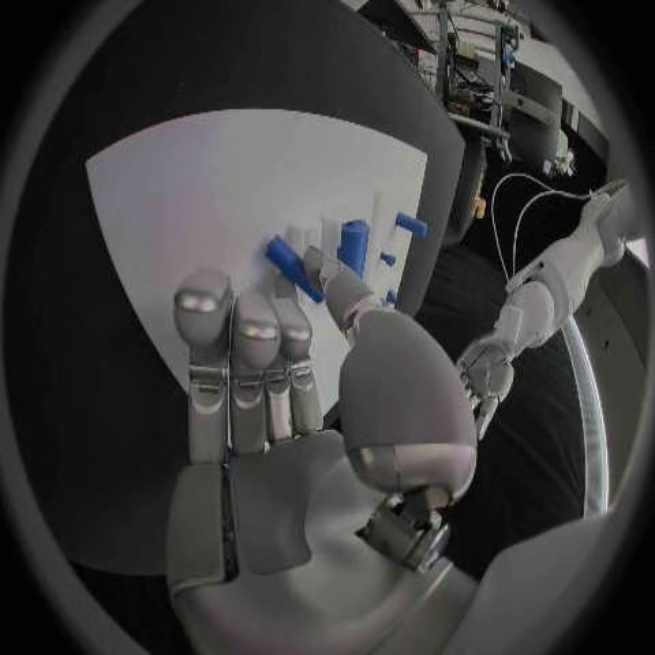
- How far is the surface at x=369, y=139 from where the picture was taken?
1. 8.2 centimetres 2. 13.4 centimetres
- 2
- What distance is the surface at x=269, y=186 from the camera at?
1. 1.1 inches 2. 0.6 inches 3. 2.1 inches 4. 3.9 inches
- 4
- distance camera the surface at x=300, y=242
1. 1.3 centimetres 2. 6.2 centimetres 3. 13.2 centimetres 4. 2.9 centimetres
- 3
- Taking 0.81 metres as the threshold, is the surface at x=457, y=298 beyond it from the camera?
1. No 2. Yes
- 2
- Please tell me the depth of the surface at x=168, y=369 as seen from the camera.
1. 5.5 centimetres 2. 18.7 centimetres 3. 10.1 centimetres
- 3
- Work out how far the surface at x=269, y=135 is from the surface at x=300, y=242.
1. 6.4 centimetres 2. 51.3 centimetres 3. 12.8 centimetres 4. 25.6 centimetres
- 1
